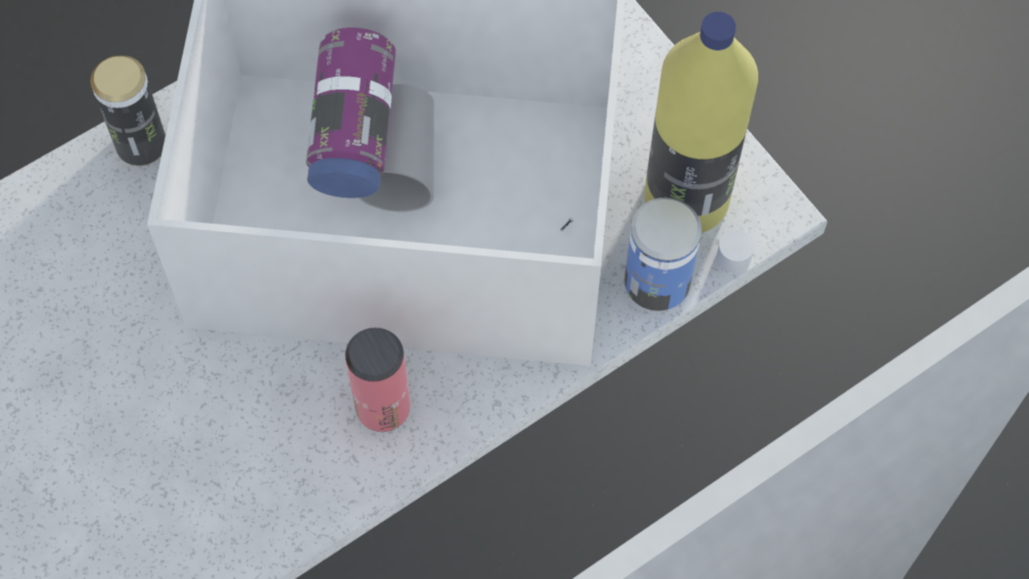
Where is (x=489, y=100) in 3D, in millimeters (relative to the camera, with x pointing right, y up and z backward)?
(-26, 197, -1923)

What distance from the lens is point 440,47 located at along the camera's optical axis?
1.85 meters

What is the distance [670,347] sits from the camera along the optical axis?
102.23 inches

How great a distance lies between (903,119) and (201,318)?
1347 millimetres

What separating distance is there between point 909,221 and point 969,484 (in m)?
0.41

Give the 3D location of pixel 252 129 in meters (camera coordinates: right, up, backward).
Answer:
(-0.272, 0.166, -1.908)

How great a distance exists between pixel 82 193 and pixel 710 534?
0.84 metres

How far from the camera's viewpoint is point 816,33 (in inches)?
111.24

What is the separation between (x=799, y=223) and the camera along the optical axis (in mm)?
1866

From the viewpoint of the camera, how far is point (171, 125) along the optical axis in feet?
5.44

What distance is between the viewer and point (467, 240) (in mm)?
1852

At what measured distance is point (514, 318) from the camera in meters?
1.71

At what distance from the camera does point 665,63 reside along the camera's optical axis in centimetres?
166.8

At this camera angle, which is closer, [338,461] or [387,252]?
[387,252]

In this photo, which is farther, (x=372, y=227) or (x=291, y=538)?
(x=372, y=227)

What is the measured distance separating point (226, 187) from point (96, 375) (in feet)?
0.77

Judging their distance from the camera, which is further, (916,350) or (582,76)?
(582,76)

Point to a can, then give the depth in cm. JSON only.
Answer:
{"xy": [378, 379], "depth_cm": 164.8}
